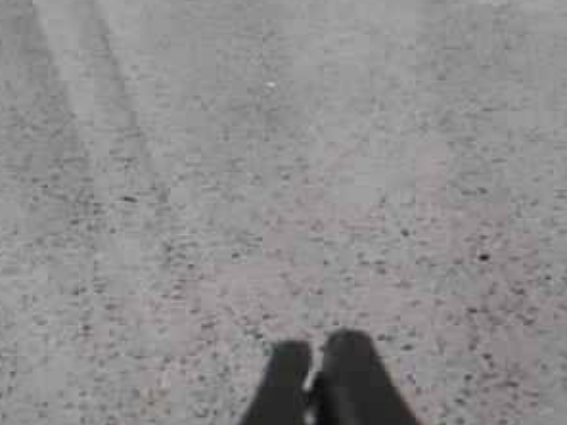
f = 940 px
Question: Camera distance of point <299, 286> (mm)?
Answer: 270 mm

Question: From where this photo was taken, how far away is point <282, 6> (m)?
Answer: 0.480 m

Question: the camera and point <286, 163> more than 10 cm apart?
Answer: yep

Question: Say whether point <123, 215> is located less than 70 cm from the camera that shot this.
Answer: yep

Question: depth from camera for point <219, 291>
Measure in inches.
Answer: 10.8 in

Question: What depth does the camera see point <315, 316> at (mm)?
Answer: 257 mm

